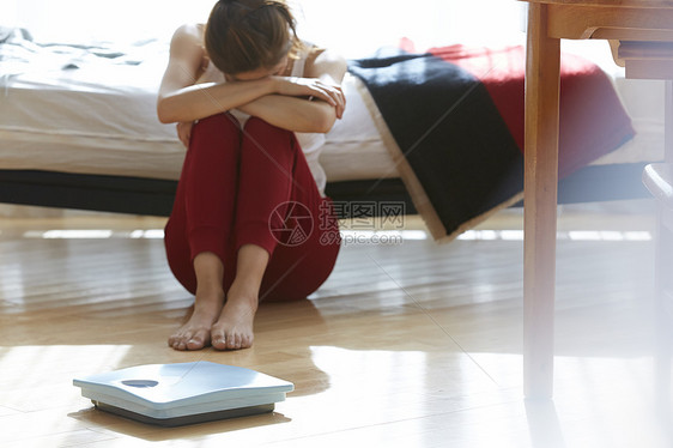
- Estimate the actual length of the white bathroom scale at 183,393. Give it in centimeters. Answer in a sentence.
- The maximum extent of the white bathroom scale at 183,393 is roughly 39.1 centimeters.
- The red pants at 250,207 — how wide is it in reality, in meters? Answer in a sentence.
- For the red pants at 250,207, the width is 0.382 meters.
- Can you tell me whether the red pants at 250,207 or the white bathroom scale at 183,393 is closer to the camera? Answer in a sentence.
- In the depth comparison of the red pants at 250,207 and the white bathroom scale at 183,393, the closer one is the white bathroom scale.
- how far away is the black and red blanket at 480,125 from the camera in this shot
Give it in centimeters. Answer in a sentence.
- In camera coordinates, the black and red blanket at 480,125 has a depth of 358.5 centimeters.
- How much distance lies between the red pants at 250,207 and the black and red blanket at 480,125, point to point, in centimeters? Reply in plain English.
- Straight-line distance, the red pants at 250,207 to the black and red blanket at 480,125: 81.8 centimeters.
